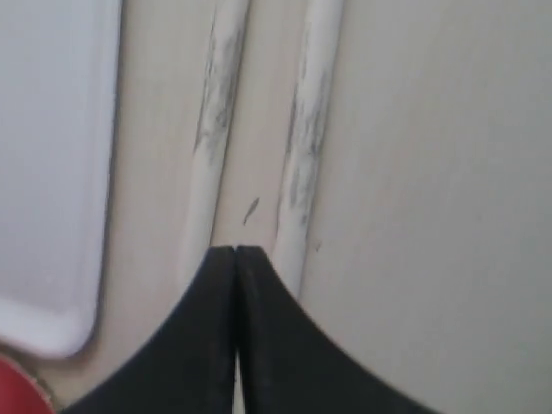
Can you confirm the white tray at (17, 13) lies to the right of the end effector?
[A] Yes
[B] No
B
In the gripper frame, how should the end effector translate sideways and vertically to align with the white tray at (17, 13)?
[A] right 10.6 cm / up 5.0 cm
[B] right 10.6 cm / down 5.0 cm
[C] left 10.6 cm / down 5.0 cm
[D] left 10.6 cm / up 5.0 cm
D
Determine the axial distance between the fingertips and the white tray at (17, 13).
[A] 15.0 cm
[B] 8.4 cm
A
